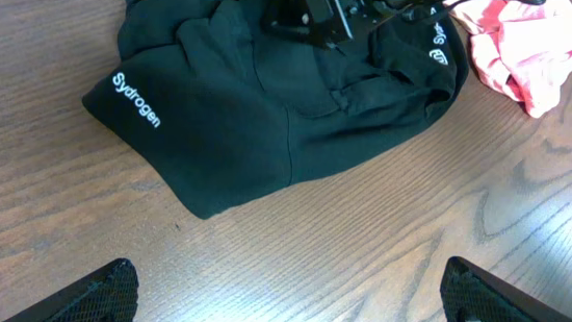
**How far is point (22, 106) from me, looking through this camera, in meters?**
~0.262 meters

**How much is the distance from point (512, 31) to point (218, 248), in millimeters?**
~424 millimeters

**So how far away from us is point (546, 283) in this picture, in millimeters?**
~385 millimeters

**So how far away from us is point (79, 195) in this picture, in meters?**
~0.261 meters

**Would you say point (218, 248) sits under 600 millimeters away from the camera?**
yes

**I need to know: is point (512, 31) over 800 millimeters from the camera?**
no

